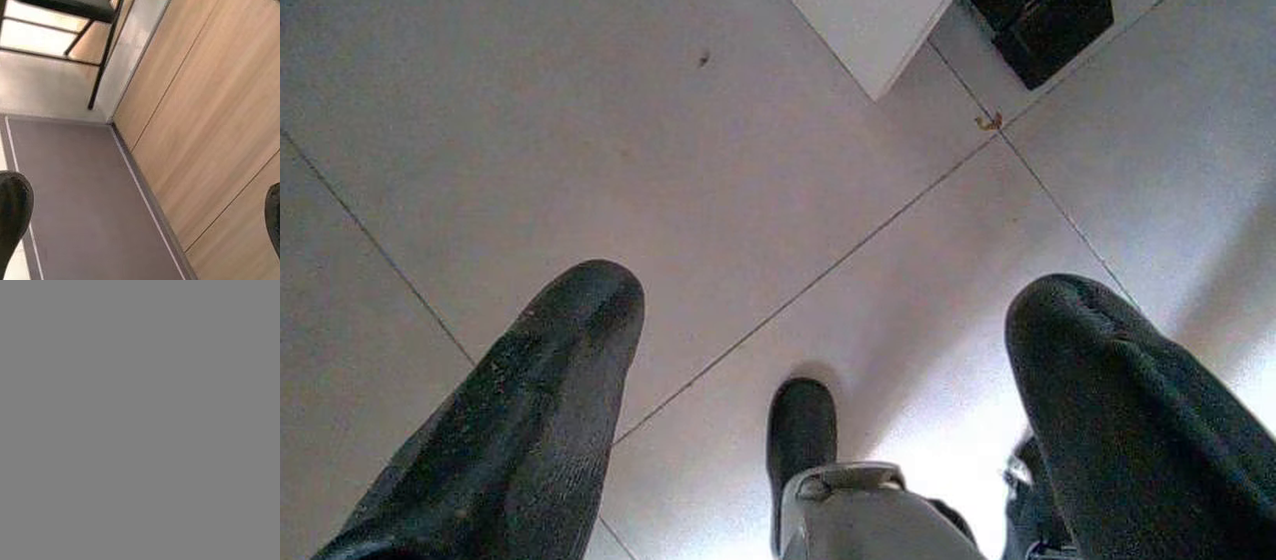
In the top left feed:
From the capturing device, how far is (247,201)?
995mm

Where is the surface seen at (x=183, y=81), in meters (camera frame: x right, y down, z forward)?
(0.140, -0.187, 1.223)

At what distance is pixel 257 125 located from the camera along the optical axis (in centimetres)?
98.1

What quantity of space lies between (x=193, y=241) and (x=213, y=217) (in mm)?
122

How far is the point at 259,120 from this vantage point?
0.98 m

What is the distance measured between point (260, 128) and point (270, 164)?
0.10 meters

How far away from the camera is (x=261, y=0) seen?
3.245ft

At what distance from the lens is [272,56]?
37.63 inches

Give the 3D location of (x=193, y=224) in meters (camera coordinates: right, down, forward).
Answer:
(0.168, 0.268, 1.163)

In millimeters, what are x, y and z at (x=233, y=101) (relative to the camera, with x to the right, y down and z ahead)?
(255, -107, 1049)

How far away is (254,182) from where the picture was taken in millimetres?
979

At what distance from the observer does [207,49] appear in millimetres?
1138

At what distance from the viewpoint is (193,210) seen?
1.17m

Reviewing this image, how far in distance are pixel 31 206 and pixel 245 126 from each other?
37.75 inches

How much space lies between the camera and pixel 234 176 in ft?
3.40
